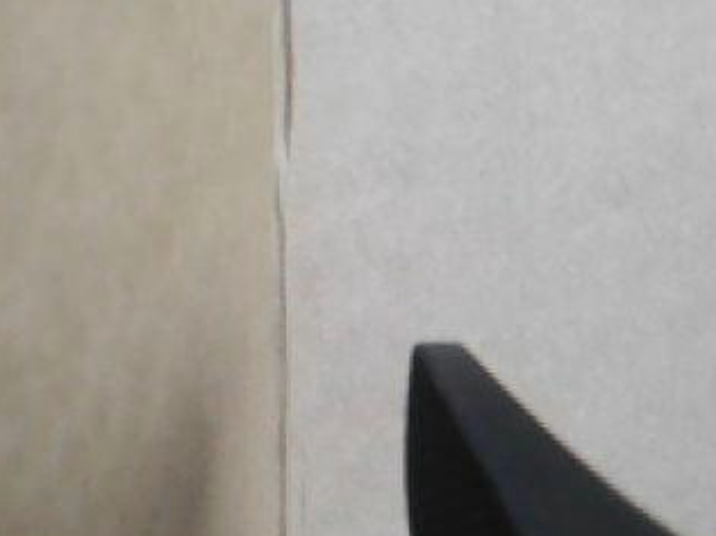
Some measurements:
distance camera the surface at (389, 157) 18.5 centimeters.
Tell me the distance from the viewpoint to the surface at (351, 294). 18.9 centimeters.
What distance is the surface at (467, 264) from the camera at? 20.2 centimeters.
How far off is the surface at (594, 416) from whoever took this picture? 23.4 centimeters.
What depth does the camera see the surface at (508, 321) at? 21.2 centimeters.
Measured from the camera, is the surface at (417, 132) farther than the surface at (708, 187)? No.
